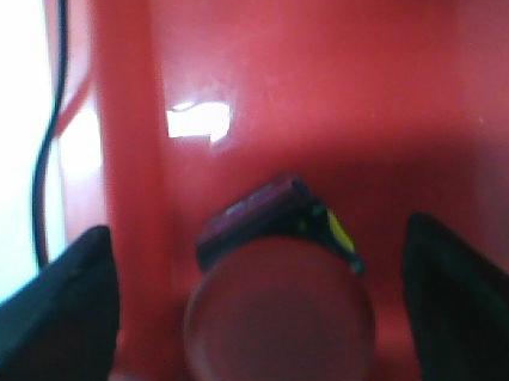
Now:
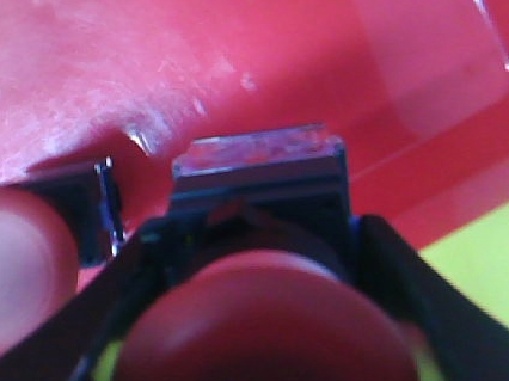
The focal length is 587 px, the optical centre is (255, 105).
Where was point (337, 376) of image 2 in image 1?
moved
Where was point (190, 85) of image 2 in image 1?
out of view
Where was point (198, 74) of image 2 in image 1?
out of view
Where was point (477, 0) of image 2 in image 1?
out of view
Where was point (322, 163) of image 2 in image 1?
moved
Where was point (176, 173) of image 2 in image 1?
moved
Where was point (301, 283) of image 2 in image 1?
moved
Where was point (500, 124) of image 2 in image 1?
out of view
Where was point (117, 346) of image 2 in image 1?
on the gripper
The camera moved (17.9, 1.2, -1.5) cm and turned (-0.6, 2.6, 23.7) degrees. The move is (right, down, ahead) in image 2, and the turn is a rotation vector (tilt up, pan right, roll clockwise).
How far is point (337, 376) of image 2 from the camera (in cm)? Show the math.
Same point in image 1: it moved, so can't triangulate
Depth by eye ≈ 6.6 cm
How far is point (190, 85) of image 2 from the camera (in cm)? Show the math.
Same point in image 1: out of view, so can't triangulate
Depth by eye ≈ 21.5 cm
